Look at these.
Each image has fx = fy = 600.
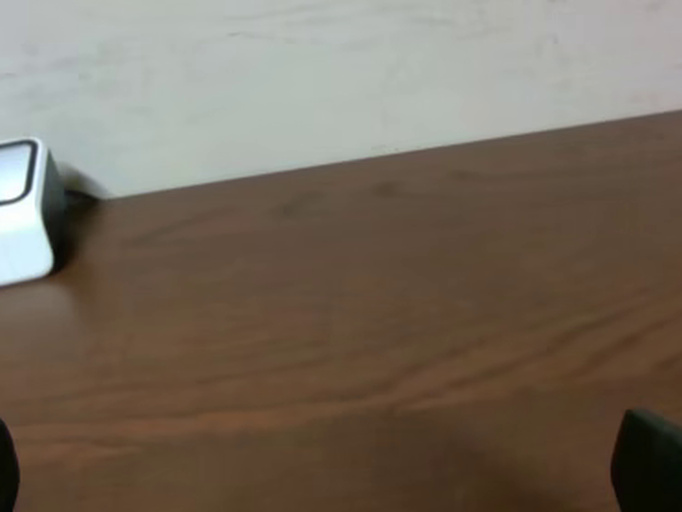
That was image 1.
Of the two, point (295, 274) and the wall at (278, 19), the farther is the wall at (278, 19).
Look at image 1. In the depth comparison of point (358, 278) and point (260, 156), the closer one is point (358, 278).
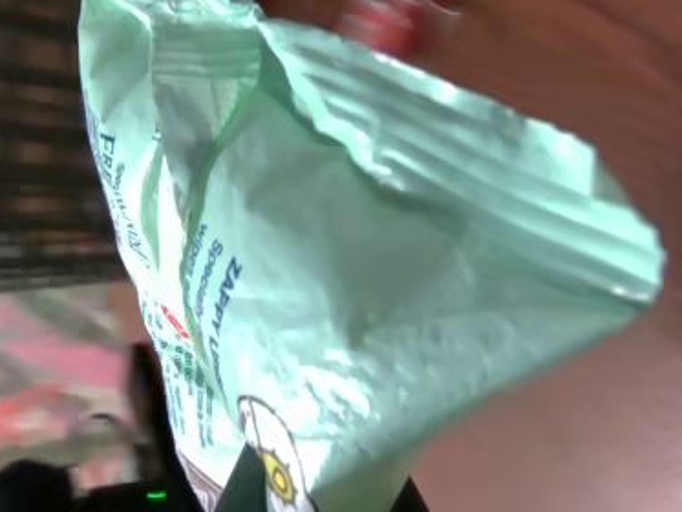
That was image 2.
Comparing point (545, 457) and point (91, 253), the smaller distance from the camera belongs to point (545, 457).
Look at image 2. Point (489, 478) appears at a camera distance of 23.0 centimetres.
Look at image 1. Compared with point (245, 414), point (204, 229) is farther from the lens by 19.1 centimetres.
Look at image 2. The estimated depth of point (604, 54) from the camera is 19.9 centimetres.
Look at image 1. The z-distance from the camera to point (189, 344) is 38.3 centimetres.
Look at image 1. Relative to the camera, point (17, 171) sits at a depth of 48.6 centimetres.
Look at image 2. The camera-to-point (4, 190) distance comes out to 41.0 centimetres.
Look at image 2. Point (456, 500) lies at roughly 24.3 centimetres from the camera.
